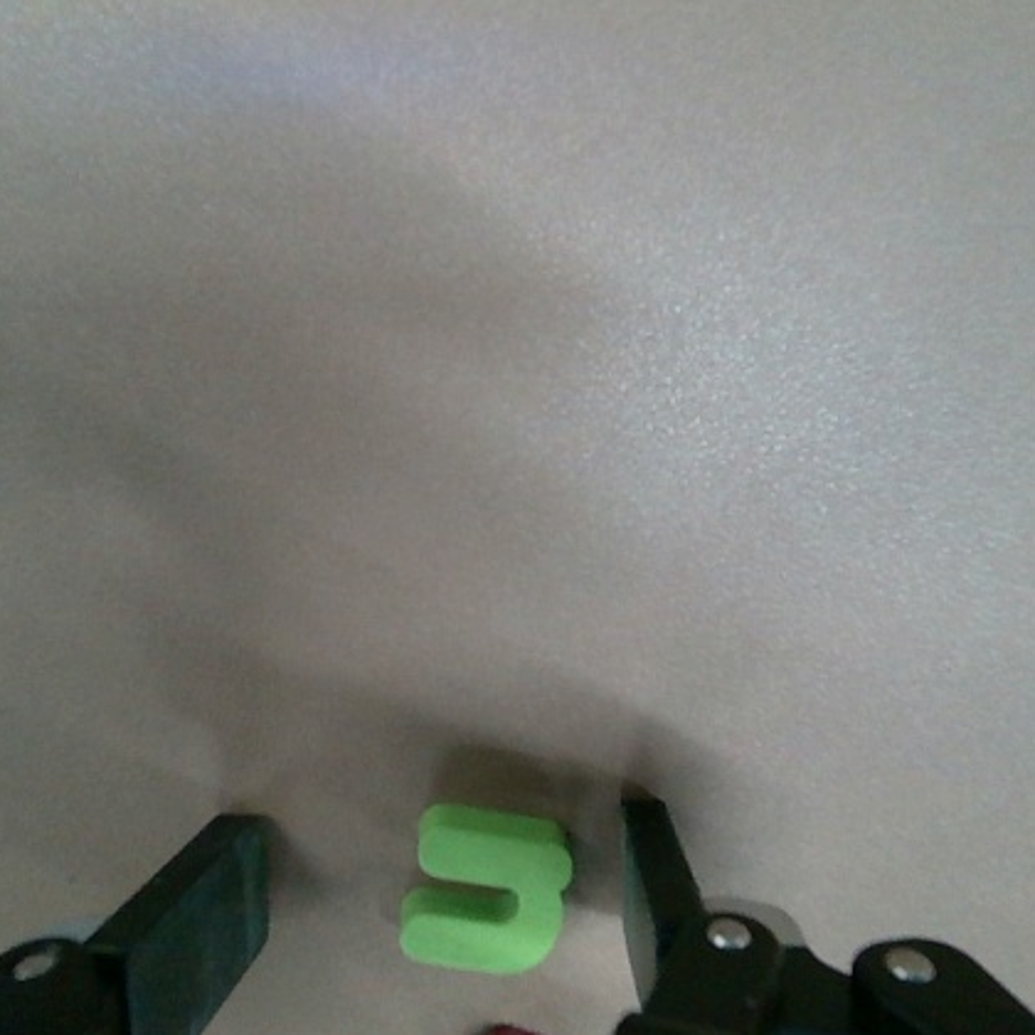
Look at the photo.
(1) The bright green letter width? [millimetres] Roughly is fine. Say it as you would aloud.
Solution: twenty-two millimetres
